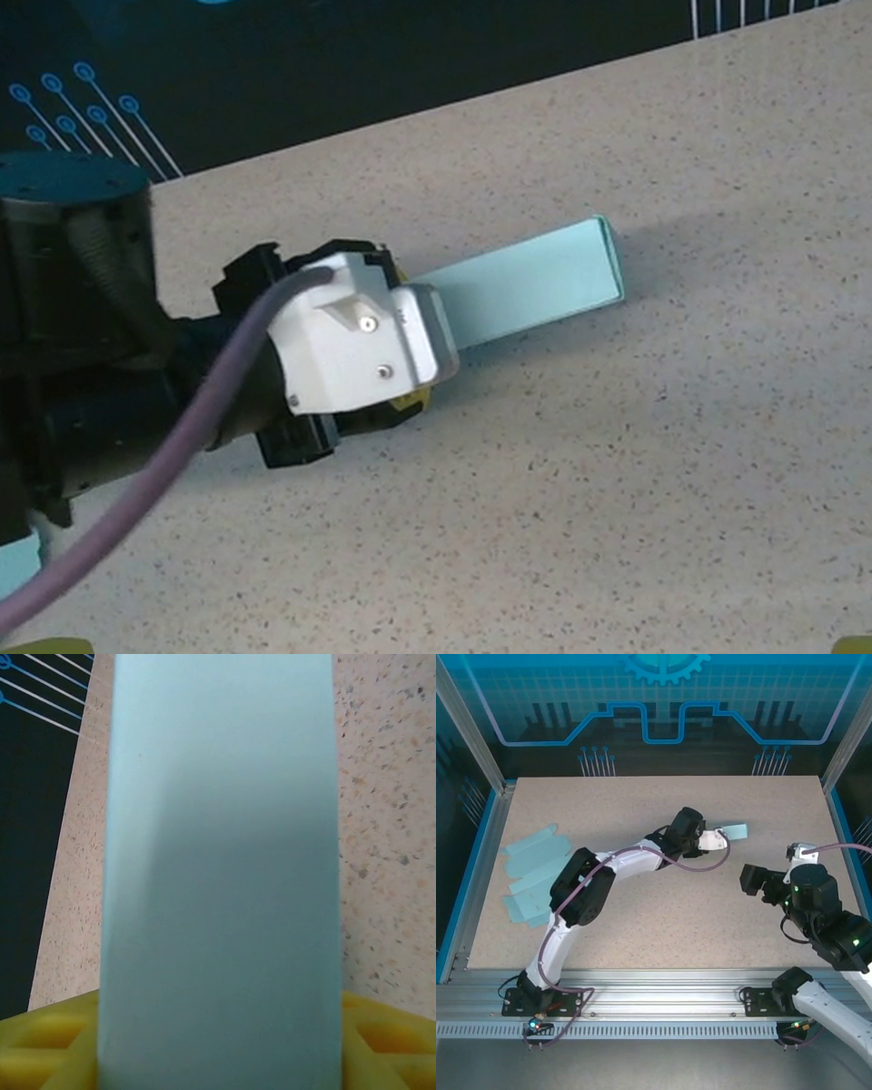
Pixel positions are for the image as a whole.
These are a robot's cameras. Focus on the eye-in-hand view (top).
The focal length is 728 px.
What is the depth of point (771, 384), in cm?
41.0
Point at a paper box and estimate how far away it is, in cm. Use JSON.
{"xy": [529, 279], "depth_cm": 39.5}
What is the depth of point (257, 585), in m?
0.444
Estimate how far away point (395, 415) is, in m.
0.360
